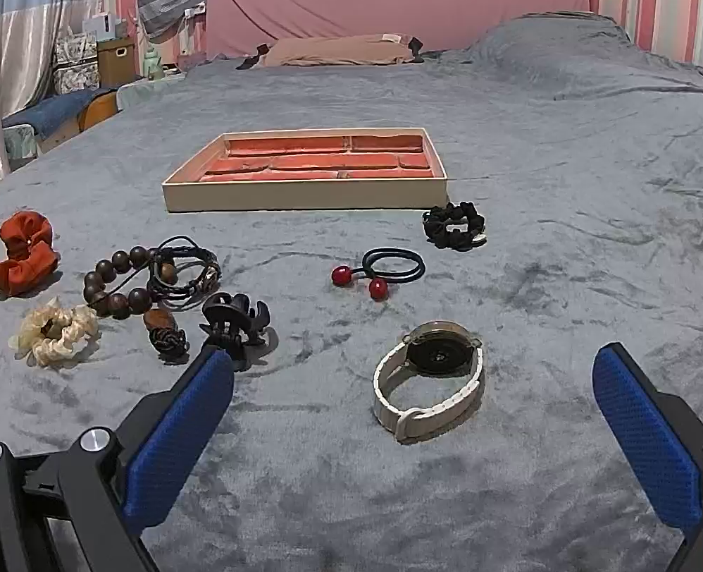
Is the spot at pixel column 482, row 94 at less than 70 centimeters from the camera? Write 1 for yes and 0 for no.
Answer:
0
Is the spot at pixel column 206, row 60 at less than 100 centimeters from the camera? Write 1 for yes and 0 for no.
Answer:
0
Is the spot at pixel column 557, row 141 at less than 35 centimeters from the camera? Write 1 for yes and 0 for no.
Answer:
0
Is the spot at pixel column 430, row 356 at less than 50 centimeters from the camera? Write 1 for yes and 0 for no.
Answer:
1
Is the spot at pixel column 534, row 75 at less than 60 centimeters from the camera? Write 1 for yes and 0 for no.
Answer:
0
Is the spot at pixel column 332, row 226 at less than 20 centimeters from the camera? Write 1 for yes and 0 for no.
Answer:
0
